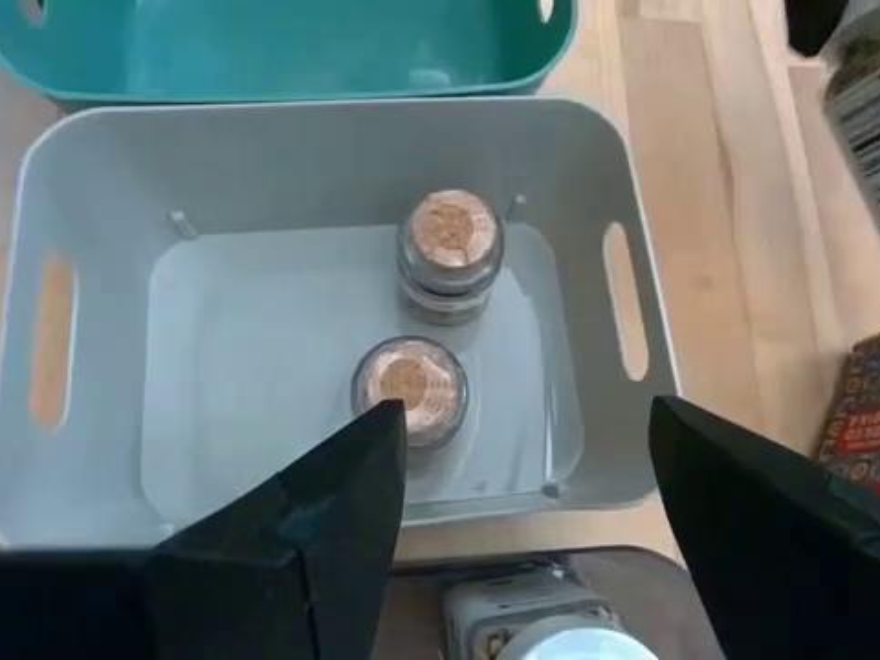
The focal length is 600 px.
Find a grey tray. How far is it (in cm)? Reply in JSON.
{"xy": [99, 202], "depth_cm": 20.7}
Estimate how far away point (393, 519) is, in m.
0.097
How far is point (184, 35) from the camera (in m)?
0.292
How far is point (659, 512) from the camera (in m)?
0.250
